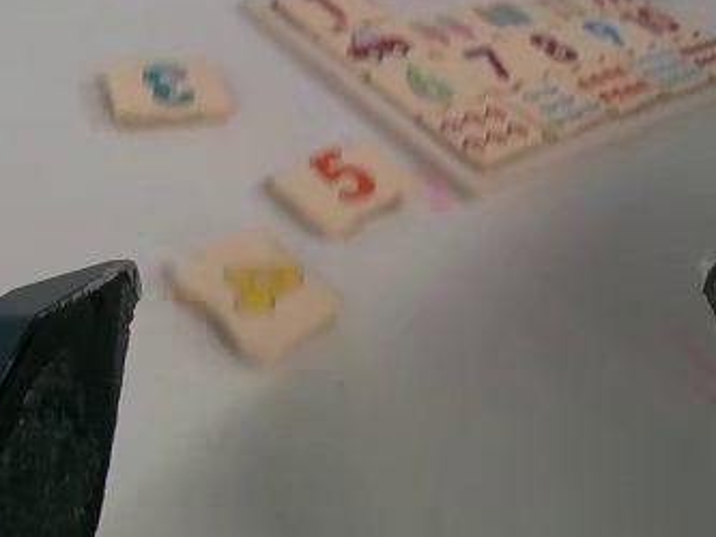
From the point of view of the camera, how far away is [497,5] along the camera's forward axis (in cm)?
35.2

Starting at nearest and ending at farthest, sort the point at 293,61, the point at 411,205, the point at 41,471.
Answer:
the point at 41,471, the point at 411,205, the point at 293,61

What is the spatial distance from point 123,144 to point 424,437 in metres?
0.117

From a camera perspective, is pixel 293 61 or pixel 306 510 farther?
pixel 293 61

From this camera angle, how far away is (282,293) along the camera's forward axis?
0.668 ft

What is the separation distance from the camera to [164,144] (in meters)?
0.240

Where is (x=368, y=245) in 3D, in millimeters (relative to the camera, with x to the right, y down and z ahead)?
(3, -6, 228)

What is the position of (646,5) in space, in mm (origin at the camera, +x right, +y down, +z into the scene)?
(133, -122, 386)

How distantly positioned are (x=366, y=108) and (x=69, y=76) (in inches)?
3.66

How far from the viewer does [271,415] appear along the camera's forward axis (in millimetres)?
182

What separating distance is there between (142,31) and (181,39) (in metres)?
0.013

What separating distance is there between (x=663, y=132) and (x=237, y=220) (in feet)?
0.554

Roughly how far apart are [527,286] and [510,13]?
16.1cm

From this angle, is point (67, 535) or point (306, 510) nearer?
point (67, 535)

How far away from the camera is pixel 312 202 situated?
9.13 inches

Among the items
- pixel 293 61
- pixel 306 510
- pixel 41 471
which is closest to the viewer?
pixel 41 471

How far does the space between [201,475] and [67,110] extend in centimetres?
12.5

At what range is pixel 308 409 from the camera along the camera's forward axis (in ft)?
0.608

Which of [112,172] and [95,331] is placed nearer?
[95,331]

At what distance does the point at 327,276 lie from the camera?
8.52 inches

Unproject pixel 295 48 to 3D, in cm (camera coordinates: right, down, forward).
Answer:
(-2.2, -7.7, 29.2)

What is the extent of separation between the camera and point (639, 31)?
1.188ft

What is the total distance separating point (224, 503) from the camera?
0.165 meters
